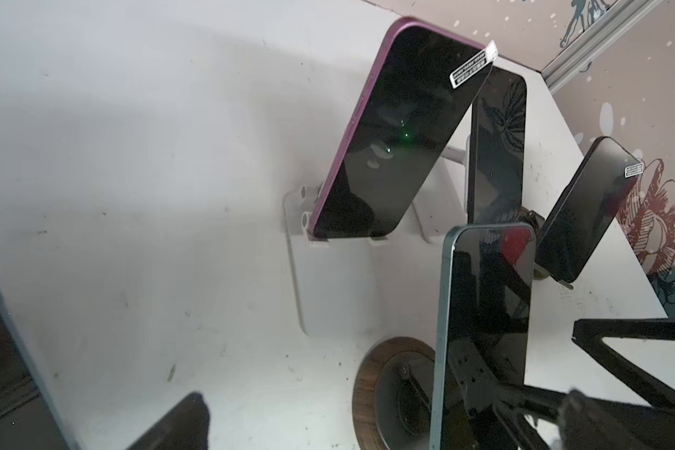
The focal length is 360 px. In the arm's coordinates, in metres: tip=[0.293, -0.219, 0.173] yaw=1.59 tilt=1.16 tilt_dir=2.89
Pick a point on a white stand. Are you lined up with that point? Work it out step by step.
White stand: at (337, 285)
Spot straight below the gripper: (230, 448)
Offset right in the image ≈ 0.057 m
Offset up in the image ≈ 0.100 m
Image right, in the arm's axes = (cos(yaw), sin(yaw)) = (cos(1.59), sin(1.59)) = (-0.019, 1.000)
Image up, in the arm's axes = (-sin(yaw), cos(yaw)) = (-1.000, -0.019)
Move = offset right · image right + offset up · image up = 0.057 · (-0.019, 1.000) + 0.100 · (-1.000, -0.019) = (-0.101, 0.055) m
Target = tip + move = (0.293, -0.219) + (-0.101, 0.055) = (0.192, -0.164) m
Distance to move = √((-0.101)² + 0.055²) = 0.115 m
Lined up (within 0.02 m)? 0.115 ≥ 0.02, so no
